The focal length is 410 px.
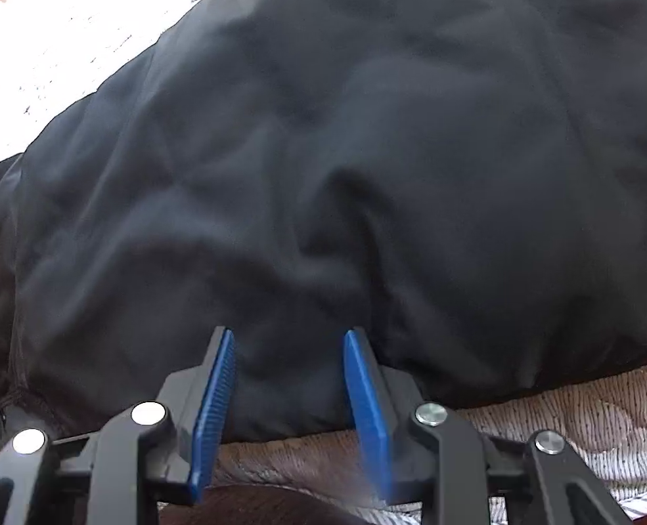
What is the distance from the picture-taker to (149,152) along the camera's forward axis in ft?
0.576

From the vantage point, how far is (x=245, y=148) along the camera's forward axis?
0.151 meters

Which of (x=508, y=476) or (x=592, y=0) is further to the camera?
(x=592, y=0)

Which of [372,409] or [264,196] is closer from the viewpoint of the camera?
[372,409]

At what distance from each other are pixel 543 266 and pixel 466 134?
0.045 metres

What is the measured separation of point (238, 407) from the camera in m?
0.149

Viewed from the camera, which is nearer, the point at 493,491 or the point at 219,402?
the point at 493,491

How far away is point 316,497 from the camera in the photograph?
159mm

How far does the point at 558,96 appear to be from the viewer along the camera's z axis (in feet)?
0.321

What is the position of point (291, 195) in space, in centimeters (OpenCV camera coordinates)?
(-1.1, -2.4, 14.1)

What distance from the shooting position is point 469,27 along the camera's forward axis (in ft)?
0.363

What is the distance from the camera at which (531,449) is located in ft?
0.224

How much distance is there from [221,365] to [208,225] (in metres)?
0.070

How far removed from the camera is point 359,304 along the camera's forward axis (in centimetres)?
13.0

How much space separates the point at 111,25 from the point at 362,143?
1.087 feet

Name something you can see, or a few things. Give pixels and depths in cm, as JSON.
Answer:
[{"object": "pants", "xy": [418, 107], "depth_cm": 11.9}]

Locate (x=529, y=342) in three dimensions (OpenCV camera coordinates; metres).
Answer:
(0.061, 0.024, 0.107)

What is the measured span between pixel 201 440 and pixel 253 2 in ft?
0.564
